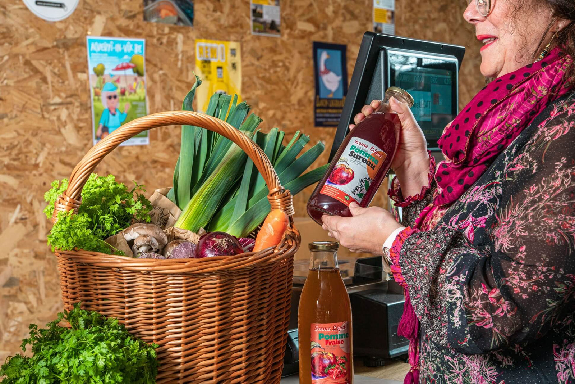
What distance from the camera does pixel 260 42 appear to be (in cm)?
285

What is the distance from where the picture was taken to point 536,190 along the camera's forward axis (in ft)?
2.17

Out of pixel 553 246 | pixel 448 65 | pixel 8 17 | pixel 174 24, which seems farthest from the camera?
pixel 174 24

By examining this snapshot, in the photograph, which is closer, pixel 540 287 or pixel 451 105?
pixel 540 287

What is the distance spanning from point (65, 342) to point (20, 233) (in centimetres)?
164

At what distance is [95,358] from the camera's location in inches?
28.0

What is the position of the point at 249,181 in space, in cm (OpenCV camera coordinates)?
(-8, -2, 116)

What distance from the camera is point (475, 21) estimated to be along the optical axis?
0.85 meters

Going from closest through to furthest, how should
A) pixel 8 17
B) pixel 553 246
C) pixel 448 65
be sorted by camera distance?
pixel 553 246
pixel 448 65
pixel 8 17

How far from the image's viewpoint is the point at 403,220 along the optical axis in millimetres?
1123

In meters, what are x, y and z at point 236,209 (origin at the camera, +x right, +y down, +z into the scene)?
(-0.11, 0.04, 1.15)

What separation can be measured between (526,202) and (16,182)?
204 centimetres

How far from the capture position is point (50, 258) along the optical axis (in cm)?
225

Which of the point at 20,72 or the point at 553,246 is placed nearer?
the point at 553,246

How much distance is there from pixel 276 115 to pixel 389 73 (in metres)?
1.71

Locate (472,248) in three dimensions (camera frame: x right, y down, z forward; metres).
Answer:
(0.25, 0.08, 0.72)

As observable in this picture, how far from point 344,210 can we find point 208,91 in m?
1.88

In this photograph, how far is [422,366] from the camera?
2.93 feet

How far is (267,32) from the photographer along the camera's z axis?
9.44 feet

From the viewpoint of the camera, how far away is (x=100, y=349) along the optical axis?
717mm

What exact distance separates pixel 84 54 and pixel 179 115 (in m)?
1.62

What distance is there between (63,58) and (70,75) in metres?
0.08

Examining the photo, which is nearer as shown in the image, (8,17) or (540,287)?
(540,287)
